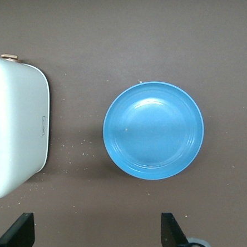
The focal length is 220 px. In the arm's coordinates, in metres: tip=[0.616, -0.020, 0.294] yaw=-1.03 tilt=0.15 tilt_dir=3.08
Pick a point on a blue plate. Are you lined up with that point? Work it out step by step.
Blue plate: at (153, 131)
Where the gripper would land: (118, 136)
Error right in the picture ≈ 0.071 m
Error up in the picture ≈ 0.010 m
Picture right, in the arm's axes = (cos(yaw), sin(yaw)) = (cos(-1.03), sin(-1.03)) = (0.515, -0.857)
Picture up, in the arm's axes = (-sin(yaw), cos(yaw)) = (0.857, 0.515)
Move = error right * picture right + error up * picture up = 0.071 * (0.515, -0.857) + 0.010 * (0.857, 0.515) = (0.045, -0.056) m
Target = tip + move = (0.616, -0.020) + (0.045, -0.056) = (0.661, -0.076) m
Distance to move = sqrt(0.045^2 + (-0.056)^2) = 0.072 m
Lined up (within 0.02 m)? 0.072 >= 0.02, so no
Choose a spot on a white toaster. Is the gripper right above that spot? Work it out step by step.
White toaster: at (15, 111)
Where the gripper would land: (118, 136)
Error right in the picture ≈ -0.143 m
Error up in the picture ≈ 0.067 m
Picture right, in the arm's axes = (cos(yaw), sin(yaw)) = (cos(-1.03), sin(-1.03)) = (0.515, -0.857)
Picture up, in the arm's axes = (-sin(yaw), cos(yaw)) = (0.857, 0.515)
Move = error right * picture right + error up * picture up = -0.143 * (0.515, -0.857) + 0.067 * (0.857, 0.515) = (-0.016, 0.157) m
Target = tip + move = (0.616, -0.020) + (-0.016, 0.157) = (0.600, 0.137) m
Distance to move = sqrt((-0.016)^2 + 0.157^2) = 0.158 m
Lined up (within 0.02 m)? 0.158 >= 0.02, so no
